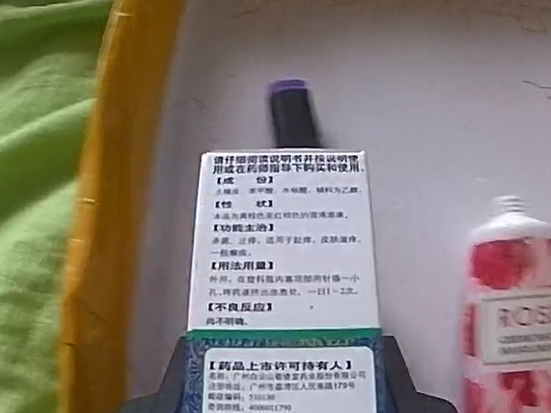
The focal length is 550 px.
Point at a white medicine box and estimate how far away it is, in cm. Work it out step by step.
Location: (282, 268)
Edges: (187, 347), (380, 347)
Span in pixels = 380 - 187 = 193 px
Physical span ≈ 3.3 cm
Depth = focal length * physical span / span in pixels = 550 * 3.3 / 193 = 9.4 cm
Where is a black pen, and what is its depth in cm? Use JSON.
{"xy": [293, 111], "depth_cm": 15.9}
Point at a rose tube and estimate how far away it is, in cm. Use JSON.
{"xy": [519, 339], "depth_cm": 12.6}
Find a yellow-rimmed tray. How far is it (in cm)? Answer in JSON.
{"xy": [105, 177], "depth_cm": 12.8}
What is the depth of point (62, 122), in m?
0.173
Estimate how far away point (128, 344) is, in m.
0.130
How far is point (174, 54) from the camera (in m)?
0.174
